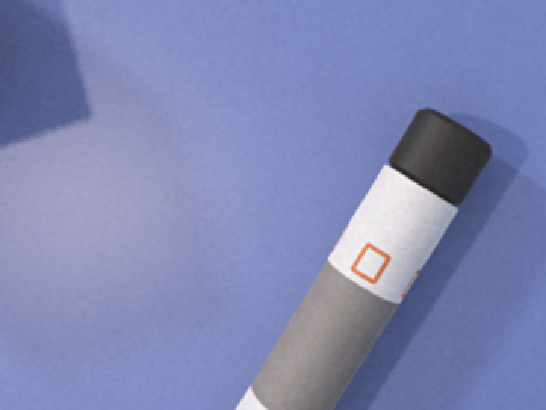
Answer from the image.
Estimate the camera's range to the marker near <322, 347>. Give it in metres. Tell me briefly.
Depth: 0.112 meters.
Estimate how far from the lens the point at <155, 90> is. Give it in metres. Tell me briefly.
It's roughly 0.135 meters from the lens.
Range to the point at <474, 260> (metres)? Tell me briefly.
It's roughly 0.119 meters from the lens.
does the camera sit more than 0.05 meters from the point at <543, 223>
yes
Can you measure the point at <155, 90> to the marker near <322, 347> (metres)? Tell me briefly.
It's about 0.060 meters.
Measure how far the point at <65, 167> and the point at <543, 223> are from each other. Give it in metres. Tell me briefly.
My estimate is 0.092 meters.
